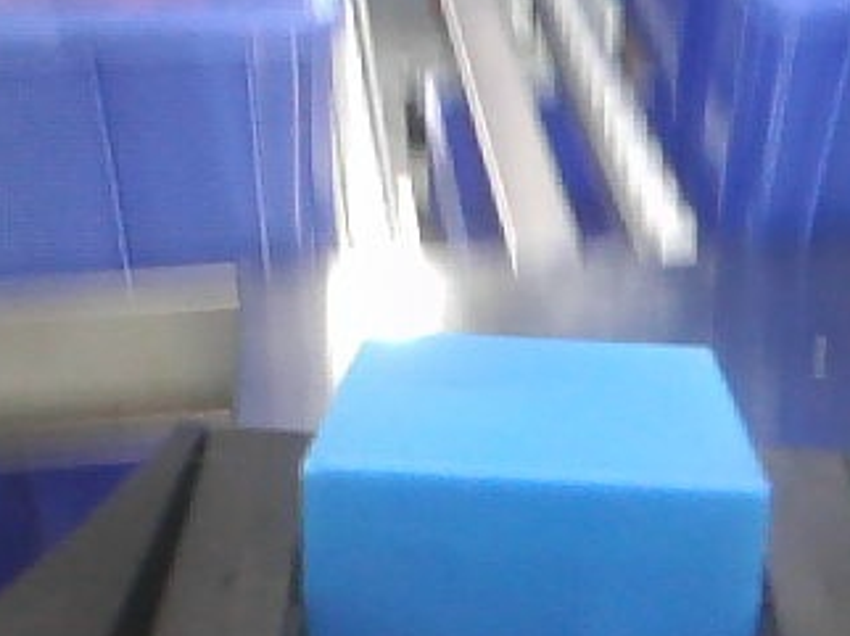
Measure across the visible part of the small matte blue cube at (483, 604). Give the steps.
Physical size ≈ 3.4 cm
Opposite edges: (308, 595), (756, 619)
Apparent size = sqrt((756 - 308)^2 + (619 - 595)^2) = 449 px
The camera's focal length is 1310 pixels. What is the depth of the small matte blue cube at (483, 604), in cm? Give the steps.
Distance from the camera = focal length * physical size / apparent size = 1310 * 3.4 / 449 = 9.9 cm
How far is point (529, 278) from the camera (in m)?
0.629
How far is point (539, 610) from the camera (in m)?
0.100
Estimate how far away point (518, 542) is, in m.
0.097
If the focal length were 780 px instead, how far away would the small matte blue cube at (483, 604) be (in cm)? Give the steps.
Distance from the camera = focal length * physical size / apparent size = 780 * 3.4 / 449 = 5.9 cm
